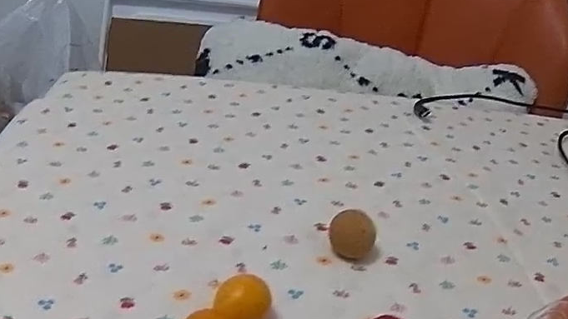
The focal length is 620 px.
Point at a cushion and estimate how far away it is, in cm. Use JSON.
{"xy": [366, 65], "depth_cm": 84.2}
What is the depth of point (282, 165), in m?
0.410
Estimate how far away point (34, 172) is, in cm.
35.1
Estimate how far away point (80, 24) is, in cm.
148.6
